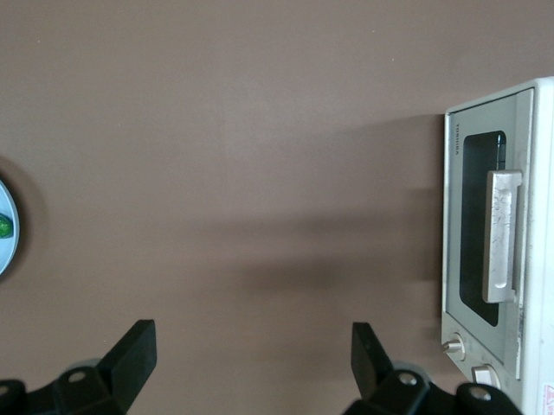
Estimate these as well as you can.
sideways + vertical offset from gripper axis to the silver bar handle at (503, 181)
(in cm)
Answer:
It's 22.5 centimetres right and 5.7 centimetres up.
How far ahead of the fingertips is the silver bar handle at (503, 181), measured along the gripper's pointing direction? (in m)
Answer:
Approximately 0.176 metres.
